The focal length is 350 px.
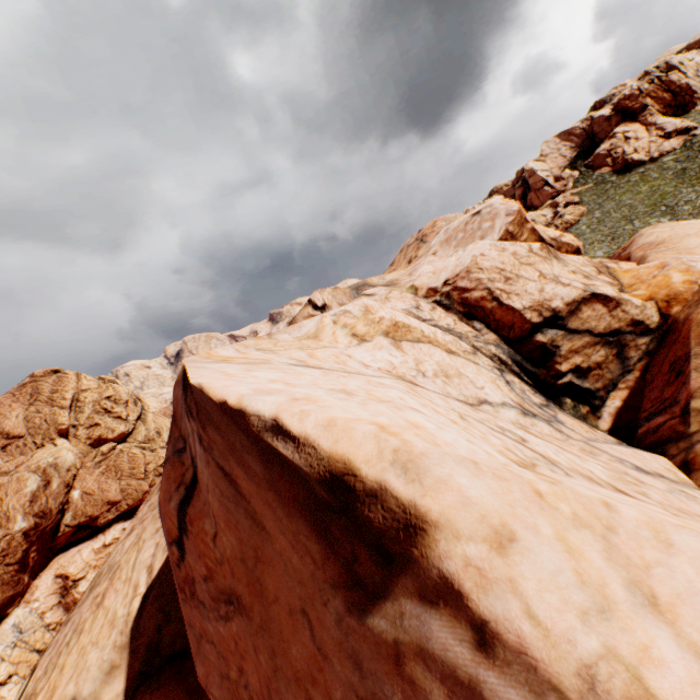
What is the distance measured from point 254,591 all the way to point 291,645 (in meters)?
0.71

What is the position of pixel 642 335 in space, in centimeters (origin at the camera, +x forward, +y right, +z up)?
(1370, 1145, 58)

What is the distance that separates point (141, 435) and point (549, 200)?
9019 cm

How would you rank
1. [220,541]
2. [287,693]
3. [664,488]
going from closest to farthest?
[287,693]
[220,541]
[664,488]

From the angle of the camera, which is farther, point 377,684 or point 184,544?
point 184,544

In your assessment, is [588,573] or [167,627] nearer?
[588,573]

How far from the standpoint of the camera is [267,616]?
12.5ft

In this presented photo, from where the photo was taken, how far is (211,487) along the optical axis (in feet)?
14.4

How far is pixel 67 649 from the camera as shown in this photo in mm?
9539

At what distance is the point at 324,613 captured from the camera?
10.4 feet

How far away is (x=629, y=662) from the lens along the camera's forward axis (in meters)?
2.10

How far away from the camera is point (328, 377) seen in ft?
18.4

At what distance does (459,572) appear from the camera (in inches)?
93.7

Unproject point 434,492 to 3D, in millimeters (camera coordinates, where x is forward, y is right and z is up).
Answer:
(2697, 653, -1100)

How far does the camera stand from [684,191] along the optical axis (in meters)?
52.1

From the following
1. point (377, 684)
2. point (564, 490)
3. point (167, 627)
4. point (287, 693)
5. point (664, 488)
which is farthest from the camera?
point (167, 627)

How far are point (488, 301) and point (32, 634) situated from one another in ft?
197

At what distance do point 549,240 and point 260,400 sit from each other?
20795mm

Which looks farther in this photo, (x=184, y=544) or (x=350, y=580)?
(x=184, y=544)

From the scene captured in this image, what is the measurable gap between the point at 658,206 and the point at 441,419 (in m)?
70.0

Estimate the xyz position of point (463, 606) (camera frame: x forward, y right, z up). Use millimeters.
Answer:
(2309, 747, -1692)

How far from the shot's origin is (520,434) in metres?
7.05

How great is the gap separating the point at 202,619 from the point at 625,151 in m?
88.3
